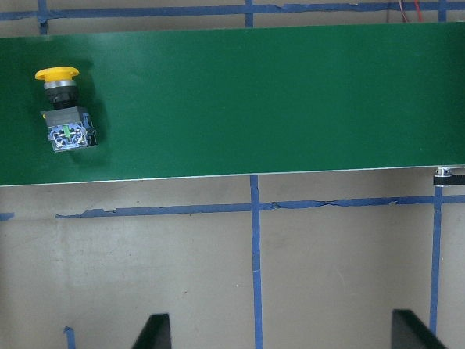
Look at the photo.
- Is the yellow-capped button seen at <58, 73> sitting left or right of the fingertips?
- Left.
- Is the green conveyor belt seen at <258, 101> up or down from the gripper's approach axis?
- Up.
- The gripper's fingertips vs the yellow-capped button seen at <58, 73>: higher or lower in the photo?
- Lower.
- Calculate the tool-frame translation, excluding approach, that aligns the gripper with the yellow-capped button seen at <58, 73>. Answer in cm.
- Left by 20.2 centimeters, up by 14.6 centimeters.
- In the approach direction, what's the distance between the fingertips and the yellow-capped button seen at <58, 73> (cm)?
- 21.1 centimeters.
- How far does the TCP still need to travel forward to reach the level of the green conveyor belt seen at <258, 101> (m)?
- 0.235 meters.
